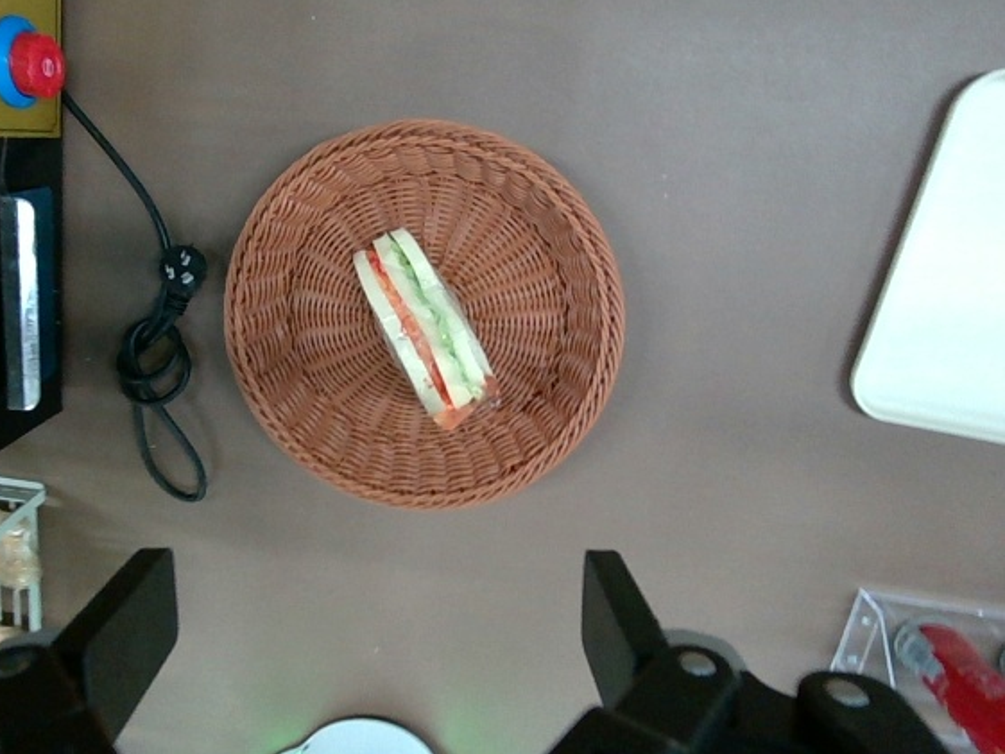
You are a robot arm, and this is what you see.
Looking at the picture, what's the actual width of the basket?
Width-wise, the basket comes in at 29.0 cm.
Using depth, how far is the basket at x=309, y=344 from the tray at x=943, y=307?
The estimated distance from the tray to the basket is 49.2 cm.
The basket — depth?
The basket sits 56.1 cm from the camera.
